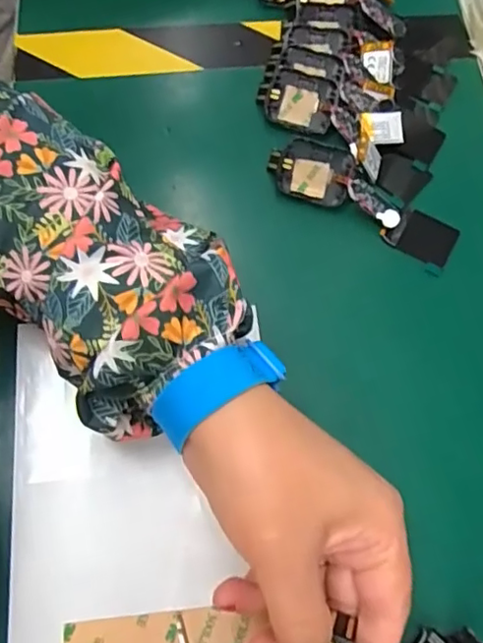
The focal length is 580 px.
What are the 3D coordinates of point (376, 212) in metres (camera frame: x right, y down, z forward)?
(0.075, -0.062, 0.327)

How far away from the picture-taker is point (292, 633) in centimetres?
20.0

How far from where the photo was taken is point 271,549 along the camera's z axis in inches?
7.82

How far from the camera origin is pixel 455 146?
353 millimetres

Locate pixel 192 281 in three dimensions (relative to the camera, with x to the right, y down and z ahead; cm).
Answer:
(-1.9, -1.6, 22.5)

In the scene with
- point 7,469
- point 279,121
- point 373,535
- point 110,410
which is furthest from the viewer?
point 279,121

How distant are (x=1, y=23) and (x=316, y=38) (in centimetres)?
39.8

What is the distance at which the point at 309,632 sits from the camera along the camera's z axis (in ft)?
0.65

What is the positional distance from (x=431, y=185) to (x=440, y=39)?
135 mm

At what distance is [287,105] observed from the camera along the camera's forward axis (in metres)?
0.35

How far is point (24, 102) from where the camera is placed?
10.40 inches

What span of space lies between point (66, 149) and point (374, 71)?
207 millimetres

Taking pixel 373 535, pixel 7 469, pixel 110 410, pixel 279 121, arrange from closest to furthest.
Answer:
pixel 373 535, pixel 110 410, pixel 7 469, pixel 279 121

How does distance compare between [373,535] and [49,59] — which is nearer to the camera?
[373,535]

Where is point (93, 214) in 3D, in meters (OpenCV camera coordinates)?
(-0.063, -0.045, 0.242)

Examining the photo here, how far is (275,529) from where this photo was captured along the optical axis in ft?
0.65

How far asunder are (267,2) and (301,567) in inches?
13.80

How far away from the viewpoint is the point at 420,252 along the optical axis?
0.33m

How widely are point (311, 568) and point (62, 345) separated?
0.428 feet

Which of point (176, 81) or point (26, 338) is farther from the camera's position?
point (176, 81)

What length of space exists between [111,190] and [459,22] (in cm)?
29.3

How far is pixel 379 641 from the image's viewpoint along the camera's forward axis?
0.22 m
